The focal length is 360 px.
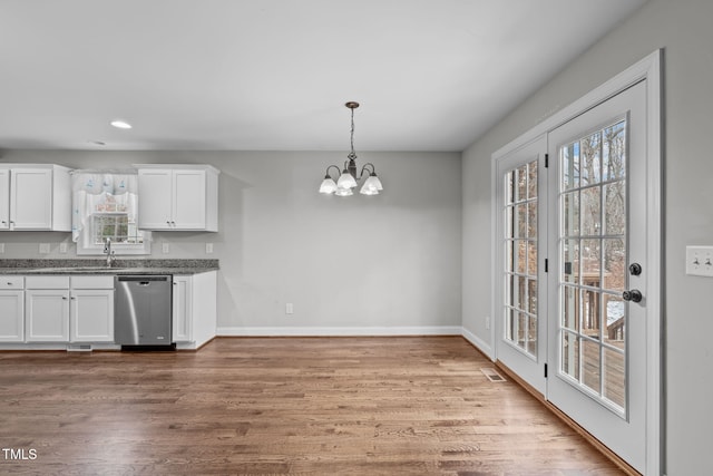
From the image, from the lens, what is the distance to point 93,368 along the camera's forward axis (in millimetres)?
3428

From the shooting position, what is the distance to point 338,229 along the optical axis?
15.2 ft

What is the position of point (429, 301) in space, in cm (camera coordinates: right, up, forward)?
(94, -82, 463)

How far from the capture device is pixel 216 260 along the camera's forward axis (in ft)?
15.0

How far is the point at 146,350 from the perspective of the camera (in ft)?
13.0

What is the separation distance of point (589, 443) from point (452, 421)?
0.79 m

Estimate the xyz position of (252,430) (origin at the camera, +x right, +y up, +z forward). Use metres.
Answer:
(-0.66, -1.23, 2.28)

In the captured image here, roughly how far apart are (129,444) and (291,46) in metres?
2.57

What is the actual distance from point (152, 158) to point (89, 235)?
125cm

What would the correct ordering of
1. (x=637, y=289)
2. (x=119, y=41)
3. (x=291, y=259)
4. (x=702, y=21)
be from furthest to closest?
(x=291, y=259), (x=119, y=41), (x=637, y=289), (x=702, y=21)

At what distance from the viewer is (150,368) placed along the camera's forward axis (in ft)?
11.3

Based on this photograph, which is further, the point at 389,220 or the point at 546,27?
the point at 389,220

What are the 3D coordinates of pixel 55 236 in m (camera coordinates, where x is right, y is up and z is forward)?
(-3.82, 0.01, 4.54)

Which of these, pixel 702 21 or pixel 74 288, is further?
pixel 74 288

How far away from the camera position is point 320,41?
2127 millimetres

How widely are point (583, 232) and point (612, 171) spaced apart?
1.38 ft

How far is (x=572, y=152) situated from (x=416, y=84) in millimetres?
1182

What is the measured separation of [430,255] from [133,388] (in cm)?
343

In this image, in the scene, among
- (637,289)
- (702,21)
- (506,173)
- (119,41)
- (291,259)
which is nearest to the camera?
(702,21)

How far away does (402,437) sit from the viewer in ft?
7.22

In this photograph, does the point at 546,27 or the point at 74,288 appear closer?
the point at 546,27

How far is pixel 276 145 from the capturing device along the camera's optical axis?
14.4 feet

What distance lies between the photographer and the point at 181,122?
139 inches
